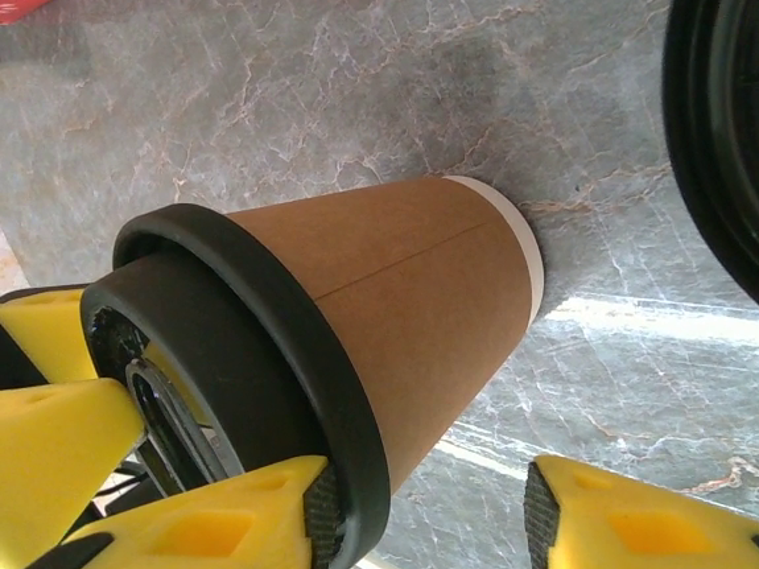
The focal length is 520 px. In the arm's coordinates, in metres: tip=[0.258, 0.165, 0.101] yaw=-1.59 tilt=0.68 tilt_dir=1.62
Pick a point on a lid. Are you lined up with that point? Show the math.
Lid: at (755, 37)
Spot straight below the gripper: (612, 294)
Error right in the picture ≈ 0.028 m
Error up in the picture ≈ 0.072 m
Picture right, in the arm's axes = (cos(yaw), sin(yaw)) = (cos(-1.59), sin(-1.59)) = (-0.019, -1.000)
Picture up, in the arm's axes = (-sin(yaw), cos(yaw)) = (1.000, -0.019)
Move = error right * picture right + error up * picture up = 0.028 * (-0.019, -1.000) + 0.072 * (1.000, -0.019) = (0.071, -0.029) m
Goal = tip + move = (0.258, 0.165) + (0.071, -0.029) = (0.329, 0.136) m
Distance to move = sqrt(0.071^2 + (-0.029)^2) = 0.077 m
Lined up (within 0.02 m)? 0.077 >= 0.02, so no
